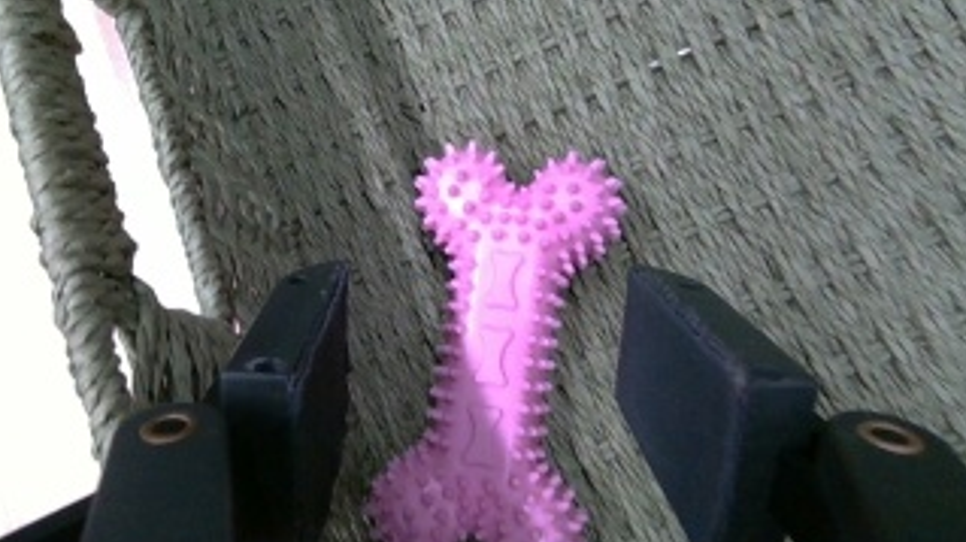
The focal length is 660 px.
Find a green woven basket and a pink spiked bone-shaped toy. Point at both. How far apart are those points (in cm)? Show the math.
Green woven basket: pixel (791, 52), depth ≈ 19.4 cm
Pink spiked bone-shaped toy: pixel (470, 482), depth ≈ 16.7 cm
Difference across the image ≈ 15.4 cm
Depth difference = 19.4 − 16.7 = 2.7 cm
Distance = √(difference across the image² + depth difference²) = √(15.4² + 2.7²) = 15.6 cm
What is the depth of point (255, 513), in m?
0.07
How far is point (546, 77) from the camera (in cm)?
20.8
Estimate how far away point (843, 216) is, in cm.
18.5
